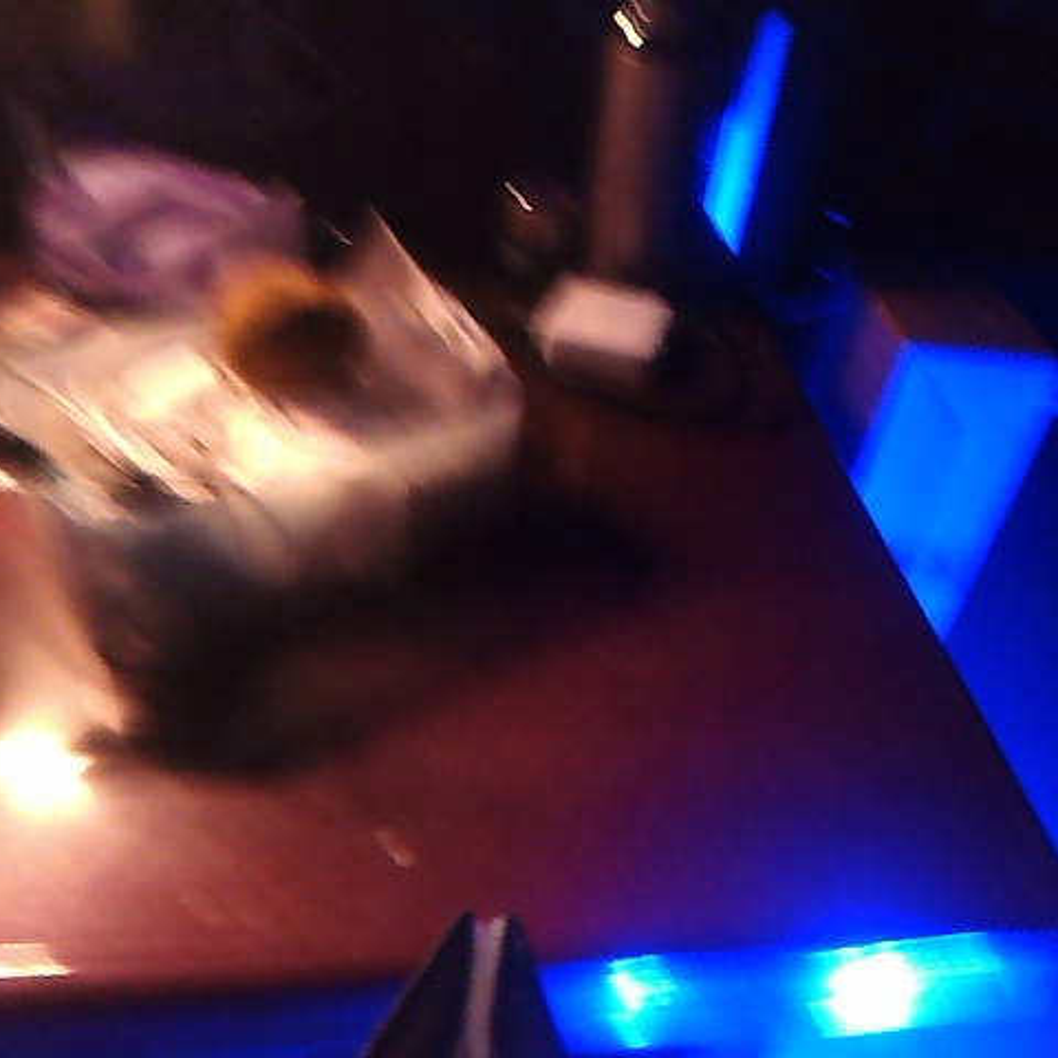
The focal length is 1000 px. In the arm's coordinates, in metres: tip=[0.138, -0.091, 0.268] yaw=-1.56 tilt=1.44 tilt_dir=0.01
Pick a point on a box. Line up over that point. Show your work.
Box: at (234, 452)
Spot straight below the gripper: below the picture
Gap right in the picture ≈ -0.147 m
Gap up in the picture ≈ 0.345 m
Picture right, in the arm's axes = (cos(yaw), sin(yaw)) = (cos(-1.56), sin(-1.56)) = (0.011, -1.000)
Picture up, in the arm's axes = (-sin(yaw), cos(yaw)) = (1.000, 0.011)
Move = gap right × picture right + gap up × picture up = -0.147 × (0.011, -1.000) + 0.345 × (1.000, 0.011) = (0.343, 0.151) m
Goal = tip + move = (0.138, -0.091) + (0.343, 0.151) = (0.481, 0.060) m
Length of the move = √(0.343² + 0.151²) = 0.375 m
Lined up before the move (within 0.02 m)? 0.375 ≥ 0.02, so no
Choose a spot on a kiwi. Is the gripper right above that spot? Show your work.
Kiwi: at (289, 331)
Spot straight below the gripper: below the picture
Gap right in the picture ≈ -0.126 m
Gap up in the picture ≈ 0.381 m
Picture right, in the arm's axes = (cos(yaw), sin(yaw)) = (cos(-1.56), sin(-1.56)) = (0.011, -1.000)
Picture up, in the arm's axes = (-sin(yaw), cos(yaw)) = (1.000, 0.011)
Move = gap right × picture right + gap up × picture up = -0.126 × (0.011, -1.000) + 0.381 × (1.000, 0.011) = (0.380, 0.130) m
Goal = tip + move = (0.138, -0.091) + (0.380, 0.130) = (0.518, 0.039) m
Length of the move = √(0.380² + 0.130²) = 0.402 m
Lined up (within 0.02 m)? 0.402 ≥ 0.02, so no
